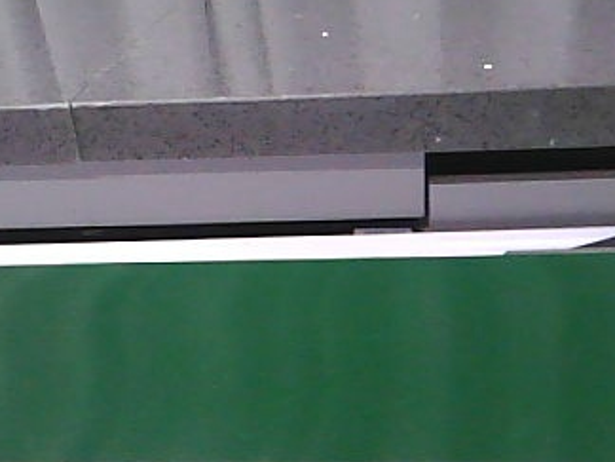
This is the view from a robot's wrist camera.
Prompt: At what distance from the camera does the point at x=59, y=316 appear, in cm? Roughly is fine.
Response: 39cm

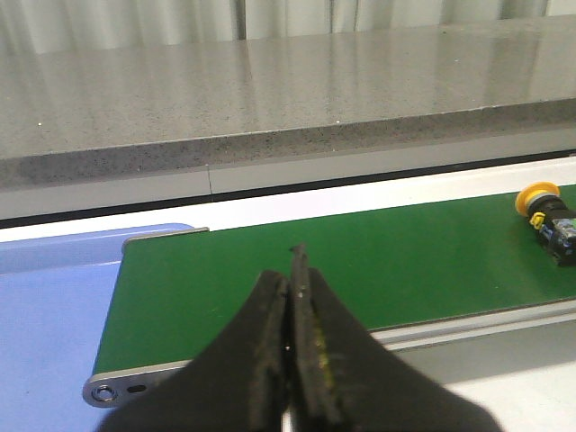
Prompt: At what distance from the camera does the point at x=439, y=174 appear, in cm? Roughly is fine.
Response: 63cm

